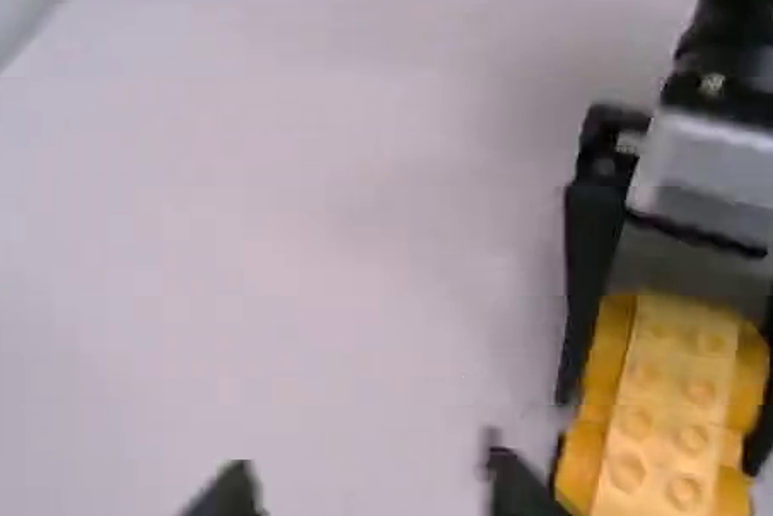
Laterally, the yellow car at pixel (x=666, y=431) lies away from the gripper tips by 9.1 cm to the right.
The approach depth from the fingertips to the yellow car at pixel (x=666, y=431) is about 8.7 cm.
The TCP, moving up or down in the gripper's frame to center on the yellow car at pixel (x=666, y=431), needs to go 6.7 cm down.
